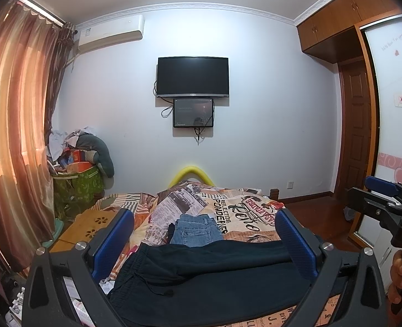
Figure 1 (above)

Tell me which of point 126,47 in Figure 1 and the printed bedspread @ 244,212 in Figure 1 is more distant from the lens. Point 126,47 in Figure 1
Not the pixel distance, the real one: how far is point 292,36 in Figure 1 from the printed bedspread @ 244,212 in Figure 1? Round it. Approximately 2.3 meters
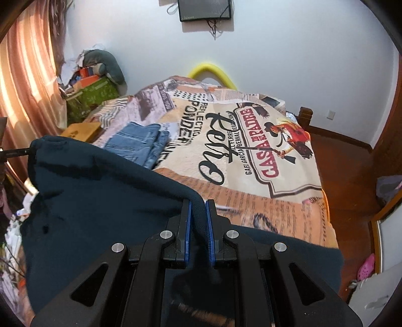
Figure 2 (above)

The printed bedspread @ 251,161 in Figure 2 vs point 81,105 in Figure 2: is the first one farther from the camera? No
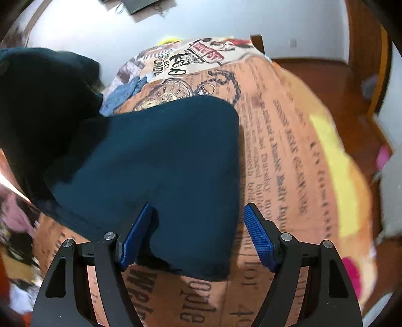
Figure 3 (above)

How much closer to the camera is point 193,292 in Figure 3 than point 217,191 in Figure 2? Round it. 0.2 meters
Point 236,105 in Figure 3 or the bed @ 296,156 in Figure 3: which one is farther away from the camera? Point 236,105 in Figure 3
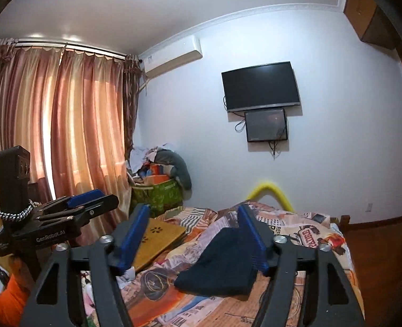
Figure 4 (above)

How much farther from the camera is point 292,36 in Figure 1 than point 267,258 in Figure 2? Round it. 1.5 meters
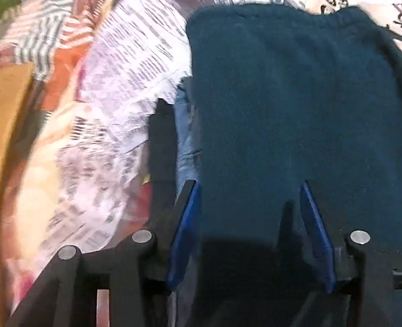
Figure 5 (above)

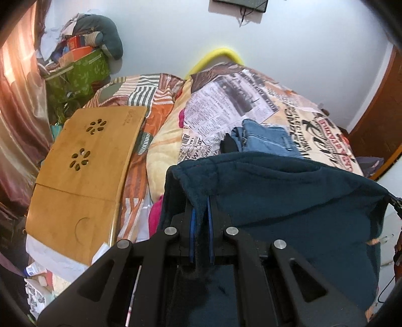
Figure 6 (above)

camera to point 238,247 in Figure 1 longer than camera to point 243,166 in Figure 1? No
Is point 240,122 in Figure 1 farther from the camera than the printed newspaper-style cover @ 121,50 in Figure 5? Yes
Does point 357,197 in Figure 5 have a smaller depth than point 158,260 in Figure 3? No
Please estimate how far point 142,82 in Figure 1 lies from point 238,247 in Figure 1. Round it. Approximately 1.7 meters
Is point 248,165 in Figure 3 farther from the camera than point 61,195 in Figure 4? No
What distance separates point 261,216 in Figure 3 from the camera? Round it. Approximately 0.1 meters
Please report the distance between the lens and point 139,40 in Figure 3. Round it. Approximately 1.0 meters
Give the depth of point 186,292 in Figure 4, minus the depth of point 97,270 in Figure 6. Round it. 0.3 meters
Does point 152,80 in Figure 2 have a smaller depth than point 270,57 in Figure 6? No
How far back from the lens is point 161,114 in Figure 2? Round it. Approximately 0.5 meters
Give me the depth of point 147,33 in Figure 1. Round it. Approximately 1.4 meters
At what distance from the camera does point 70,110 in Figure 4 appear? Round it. Approximately 1.2 meters
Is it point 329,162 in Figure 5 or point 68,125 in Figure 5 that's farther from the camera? Point 68,125 in Figure 5
